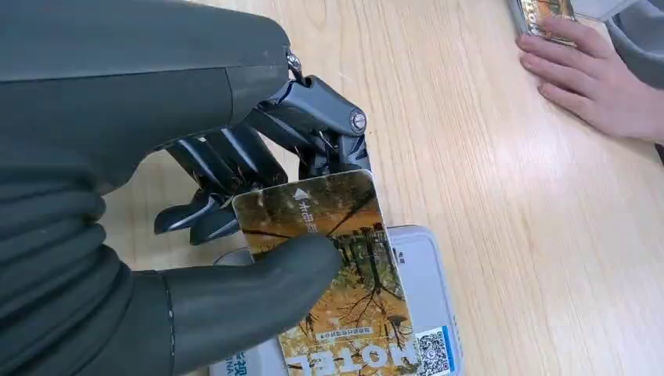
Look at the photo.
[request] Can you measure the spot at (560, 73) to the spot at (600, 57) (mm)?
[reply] Roughly 29 mm.
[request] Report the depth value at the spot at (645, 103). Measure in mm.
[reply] Maybe 239 mm.
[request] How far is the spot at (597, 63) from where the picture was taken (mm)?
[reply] Its depth is about 240 mm.
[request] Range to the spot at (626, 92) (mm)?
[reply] Roughly 239 mm from the viewpoint.
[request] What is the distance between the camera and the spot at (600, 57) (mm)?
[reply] I'd say 242 mm.
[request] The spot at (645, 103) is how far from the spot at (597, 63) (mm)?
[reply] Best guess: 44 mm.
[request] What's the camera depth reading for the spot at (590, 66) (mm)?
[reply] Maybe 240 mm.
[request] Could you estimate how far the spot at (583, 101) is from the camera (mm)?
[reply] 244 mm.
